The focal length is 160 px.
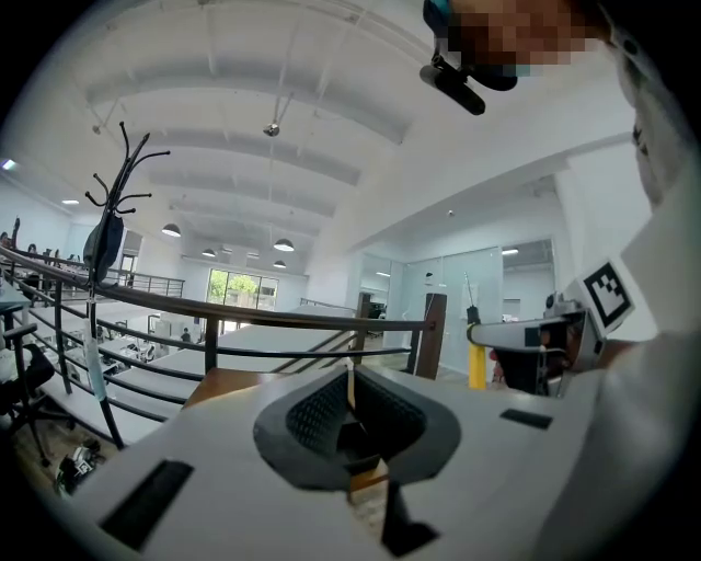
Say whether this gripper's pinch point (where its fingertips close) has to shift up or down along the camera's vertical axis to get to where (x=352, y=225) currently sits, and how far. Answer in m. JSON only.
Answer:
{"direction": "up", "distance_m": 1.206}

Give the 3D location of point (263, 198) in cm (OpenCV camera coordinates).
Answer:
(-231.7, -220.8, 380.5)

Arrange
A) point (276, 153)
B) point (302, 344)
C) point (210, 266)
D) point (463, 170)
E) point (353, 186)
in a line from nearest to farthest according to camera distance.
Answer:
point (463, 170)
point (302, 344)
point (276, 153)
point (353, 186)
point (210, 266)

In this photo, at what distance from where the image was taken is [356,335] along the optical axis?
2.662 metres

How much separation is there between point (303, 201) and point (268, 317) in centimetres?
428.5

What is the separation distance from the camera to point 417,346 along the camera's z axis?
1326 millimetres

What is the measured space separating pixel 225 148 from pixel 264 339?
365.0 centimetres

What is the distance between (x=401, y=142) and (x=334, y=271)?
3252mm

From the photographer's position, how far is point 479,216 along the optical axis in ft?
7.992

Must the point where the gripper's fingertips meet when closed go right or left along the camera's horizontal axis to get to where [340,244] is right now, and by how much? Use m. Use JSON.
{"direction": "left", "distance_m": 0.260}

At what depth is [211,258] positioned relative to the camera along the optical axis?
5.170 m

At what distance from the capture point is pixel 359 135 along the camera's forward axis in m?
2.186

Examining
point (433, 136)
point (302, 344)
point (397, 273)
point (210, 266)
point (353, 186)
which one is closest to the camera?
point (433, 136)

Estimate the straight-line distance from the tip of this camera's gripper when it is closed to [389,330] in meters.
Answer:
1.126

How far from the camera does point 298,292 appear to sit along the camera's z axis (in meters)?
5.933

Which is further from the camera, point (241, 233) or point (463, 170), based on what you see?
point (241, 233)

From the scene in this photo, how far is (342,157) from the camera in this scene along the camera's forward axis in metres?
2.750

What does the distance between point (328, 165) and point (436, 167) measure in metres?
2.415

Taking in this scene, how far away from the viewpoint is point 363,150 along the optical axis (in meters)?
2.536

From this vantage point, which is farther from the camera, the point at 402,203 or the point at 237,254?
the point at 237,254

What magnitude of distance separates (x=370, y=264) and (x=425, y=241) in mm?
1512

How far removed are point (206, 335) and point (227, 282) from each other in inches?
232.61

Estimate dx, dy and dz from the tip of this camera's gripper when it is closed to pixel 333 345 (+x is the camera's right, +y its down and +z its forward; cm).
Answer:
(-28.4, 93.9, 237.1)

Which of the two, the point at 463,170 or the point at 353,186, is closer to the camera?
the point at 463,170

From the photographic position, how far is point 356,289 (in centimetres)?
384.2

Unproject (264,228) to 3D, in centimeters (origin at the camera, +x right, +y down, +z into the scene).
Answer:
(-305.3, -190.1, 529.7)

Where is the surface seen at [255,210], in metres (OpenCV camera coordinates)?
(-2.964, -2.222, 4.498)
